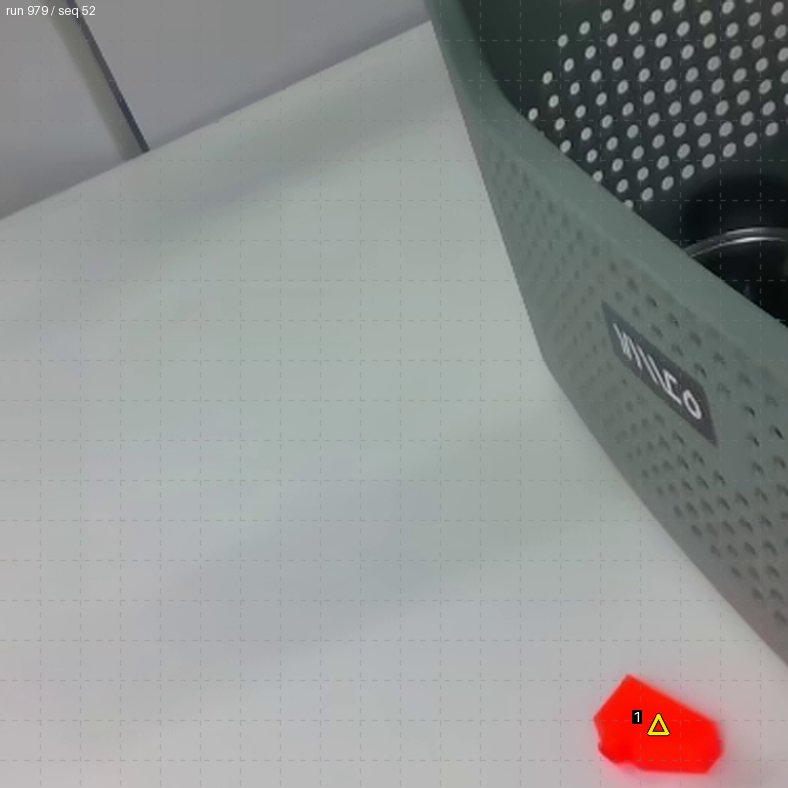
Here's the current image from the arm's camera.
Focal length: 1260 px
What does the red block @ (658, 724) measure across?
2.3 cm
